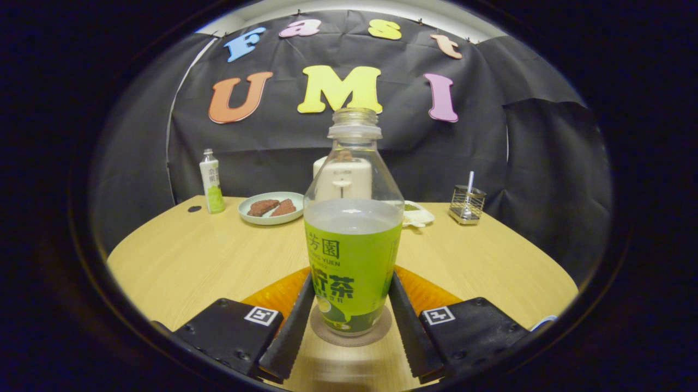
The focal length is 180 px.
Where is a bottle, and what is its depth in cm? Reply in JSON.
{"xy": [352, 200], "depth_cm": 9.2}
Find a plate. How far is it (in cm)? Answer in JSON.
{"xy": [265, 219], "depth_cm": 35.6}
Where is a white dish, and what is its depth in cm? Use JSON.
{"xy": [420, 216], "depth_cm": 41.3}
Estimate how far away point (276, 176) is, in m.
0.63
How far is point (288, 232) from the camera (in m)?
0.35
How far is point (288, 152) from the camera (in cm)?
60.7
